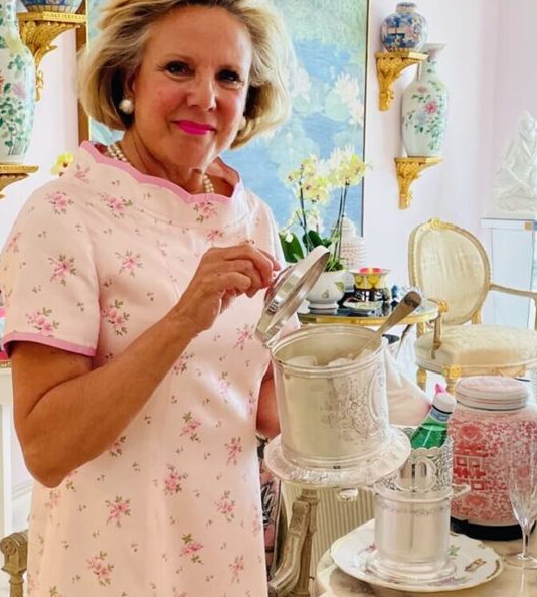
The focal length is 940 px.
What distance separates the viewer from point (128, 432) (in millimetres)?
1161

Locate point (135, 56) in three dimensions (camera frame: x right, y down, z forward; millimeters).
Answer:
(-175, -318, 1237)

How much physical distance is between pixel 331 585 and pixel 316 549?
2.85ft

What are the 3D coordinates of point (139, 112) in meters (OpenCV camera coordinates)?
(-0.17, -0.25, 1.24)

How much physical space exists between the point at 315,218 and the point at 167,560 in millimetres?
2998

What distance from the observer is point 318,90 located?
15.0ft

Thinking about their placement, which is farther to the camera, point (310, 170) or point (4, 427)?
point (310, 170)

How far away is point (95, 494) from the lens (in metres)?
1.17

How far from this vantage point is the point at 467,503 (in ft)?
4.67

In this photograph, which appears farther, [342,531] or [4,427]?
[4,427]

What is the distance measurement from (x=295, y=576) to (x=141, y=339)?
0.85 metres

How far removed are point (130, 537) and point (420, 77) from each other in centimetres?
434

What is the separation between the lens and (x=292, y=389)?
42.7 inches

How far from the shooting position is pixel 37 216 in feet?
3.68

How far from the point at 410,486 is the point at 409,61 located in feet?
13.2

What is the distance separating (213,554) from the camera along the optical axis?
1.23 meters

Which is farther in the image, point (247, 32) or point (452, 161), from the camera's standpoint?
point (452, 161)

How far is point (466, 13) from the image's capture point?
5.71m

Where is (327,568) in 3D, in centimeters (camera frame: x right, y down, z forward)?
(8, 38, 133)

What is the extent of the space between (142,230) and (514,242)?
451 cm

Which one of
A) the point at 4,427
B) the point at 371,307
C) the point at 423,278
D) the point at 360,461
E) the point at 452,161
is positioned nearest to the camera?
the point at 360,461

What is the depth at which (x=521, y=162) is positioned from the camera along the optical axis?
5380 mm

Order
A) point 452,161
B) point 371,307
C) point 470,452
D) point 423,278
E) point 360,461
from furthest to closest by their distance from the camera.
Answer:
point 452,161
point 423,278
point 371,307
point 470,452
point 360,461
